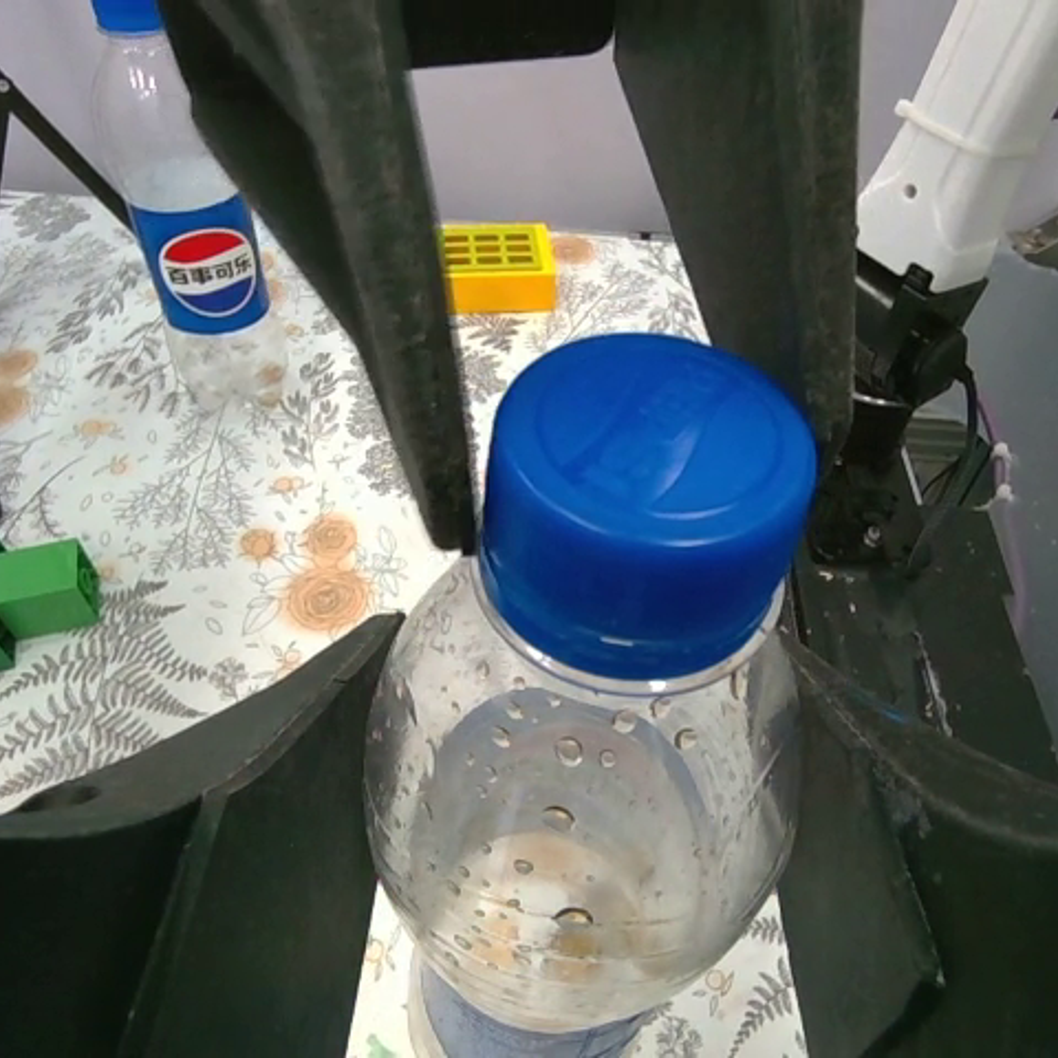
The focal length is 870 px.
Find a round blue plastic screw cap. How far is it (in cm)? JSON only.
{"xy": [651, 468], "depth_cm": 7.3}
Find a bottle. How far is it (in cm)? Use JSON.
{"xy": [583, 765], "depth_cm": 9.1}
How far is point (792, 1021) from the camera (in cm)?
34.4
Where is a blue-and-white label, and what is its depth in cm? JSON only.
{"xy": [199, 252], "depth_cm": 44.8}
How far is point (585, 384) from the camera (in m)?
0.078
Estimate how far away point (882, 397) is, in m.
0.483
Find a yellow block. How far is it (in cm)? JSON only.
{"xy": [499, 263], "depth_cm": 60.9}
